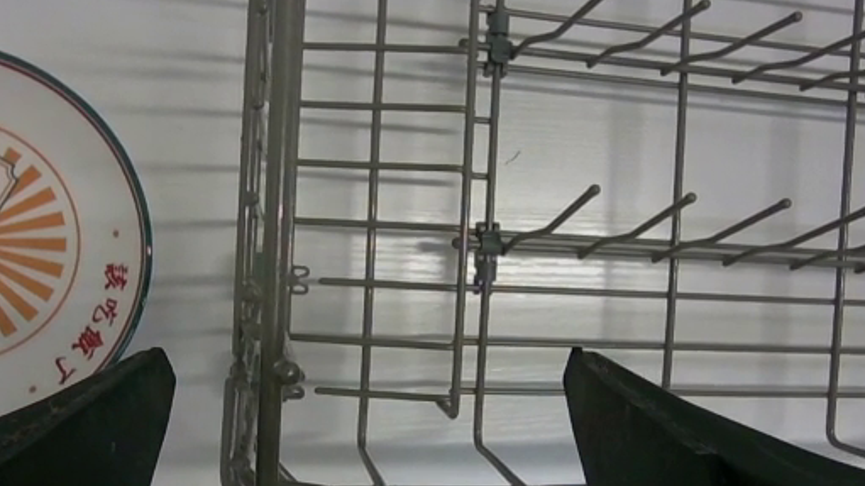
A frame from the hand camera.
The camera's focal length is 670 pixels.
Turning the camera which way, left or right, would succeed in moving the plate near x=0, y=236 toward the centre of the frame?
left

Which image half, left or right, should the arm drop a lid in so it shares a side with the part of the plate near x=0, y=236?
left

